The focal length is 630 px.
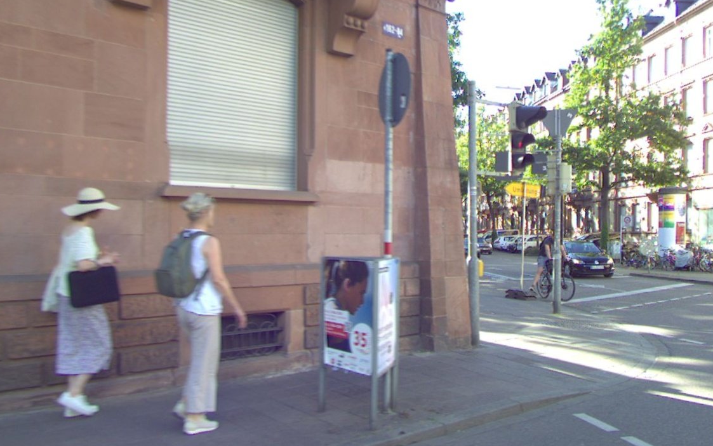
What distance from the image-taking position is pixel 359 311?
492cm

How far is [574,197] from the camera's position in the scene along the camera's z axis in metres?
61.7

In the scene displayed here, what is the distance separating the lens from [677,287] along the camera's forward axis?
18.2m

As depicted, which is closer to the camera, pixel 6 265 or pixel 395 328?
pixel 6 265

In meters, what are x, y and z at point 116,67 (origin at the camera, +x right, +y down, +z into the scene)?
(-2.16, -1.35, 5.71)

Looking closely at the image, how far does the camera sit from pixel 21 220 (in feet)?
17.1

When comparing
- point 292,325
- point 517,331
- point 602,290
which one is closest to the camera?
point 292,325

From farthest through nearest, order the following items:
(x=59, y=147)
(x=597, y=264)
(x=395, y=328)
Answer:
(x=597, y=264) > (x=395, y=328) > (x=59, y=147)

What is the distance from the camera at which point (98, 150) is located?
561cm

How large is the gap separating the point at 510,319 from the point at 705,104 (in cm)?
3808

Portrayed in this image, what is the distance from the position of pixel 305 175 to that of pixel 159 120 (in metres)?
1.76

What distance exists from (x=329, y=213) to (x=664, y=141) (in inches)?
1496

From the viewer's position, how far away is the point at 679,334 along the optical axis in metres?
9.74

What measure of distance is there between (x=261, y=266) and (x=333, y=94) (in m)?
2.12

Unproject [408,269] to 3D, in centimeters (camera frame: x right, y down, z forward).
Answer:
(65, 56, 788)

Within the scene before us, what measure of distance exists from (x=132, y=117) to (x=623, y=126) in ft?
120

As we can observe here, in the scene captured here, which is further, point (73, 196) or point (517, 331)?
point (517, 331)

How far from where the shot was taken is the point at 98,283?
193 inches

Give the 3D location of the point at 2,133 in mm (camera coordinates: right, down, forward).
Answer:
(-2850, -693, 5113)

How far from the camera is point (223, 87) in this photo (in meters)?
6.65

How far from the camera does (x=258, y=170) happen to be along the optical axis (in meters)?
6.88

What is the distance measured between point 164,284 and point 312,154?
118 inches
